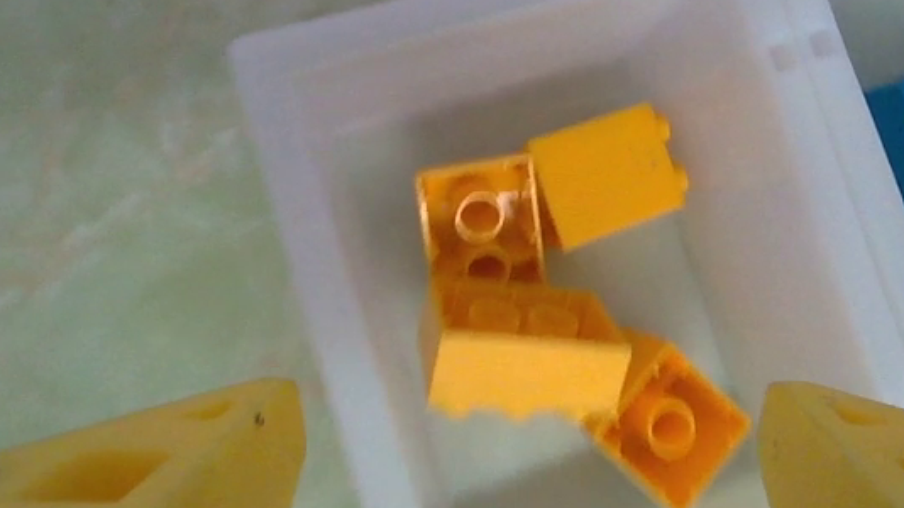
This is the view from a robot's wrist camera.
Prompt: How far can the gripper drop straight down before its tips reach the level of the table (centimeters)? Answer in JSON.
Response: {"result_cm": 11.7}

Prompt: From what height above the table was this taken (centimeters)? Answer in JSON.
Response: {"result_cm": 21.4}

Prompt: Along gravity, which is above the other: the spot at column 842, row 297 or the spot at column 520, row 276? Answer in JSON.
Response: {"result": "spot at column 842, row 297"}

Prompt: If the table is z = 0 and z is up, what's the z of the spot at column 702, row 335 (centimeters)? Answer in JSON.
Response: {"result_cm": 0.0}

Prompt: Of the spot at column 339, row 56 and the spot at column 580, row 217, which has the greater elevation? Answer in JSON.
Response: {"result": "spot at column 339, row 56"}

